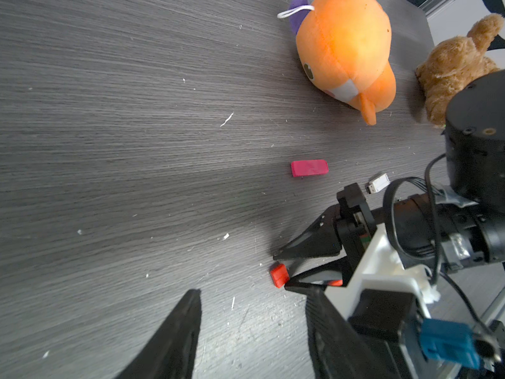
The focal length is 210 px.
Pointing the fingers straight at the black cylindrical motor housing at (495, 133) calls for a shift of 120 millimeters right and 61 millimeters up.
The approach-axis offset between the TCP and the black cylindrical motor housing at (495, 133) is 40 millimeters.
